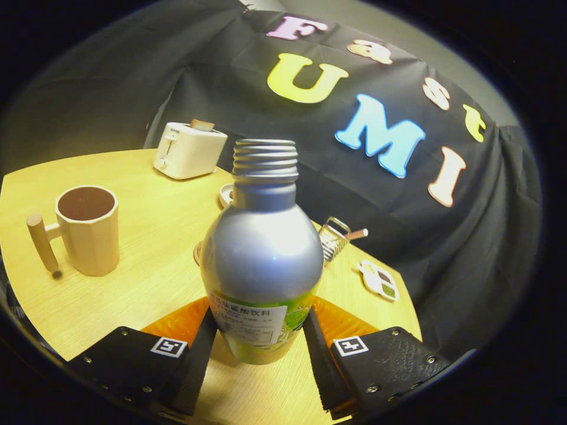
In this photo, of the worktop at 149,236 and the bottle at 261,254, the more distant one is the worktop.
In the depth comparison of the surface at 366,327 and the surface at 124,275, the closer one is the surface at 366,327.
Measured point to point, the worktop at 149,236 and the bottle at 261,254 are 12.3 inches apart.
Out of the surface at 144,179 and the surface at 178,306, the one further from the camera is the surface at 144,179.
The surface at 177,90 is at a depth of 32.0 inches.
Measured from the camera, the closer of the surface at 404,176 and the surface at 107,208 is the surface at 107,208.
A straight line from the surface at 107,208 to the surface at 124,275 would be 4.6 inches long.
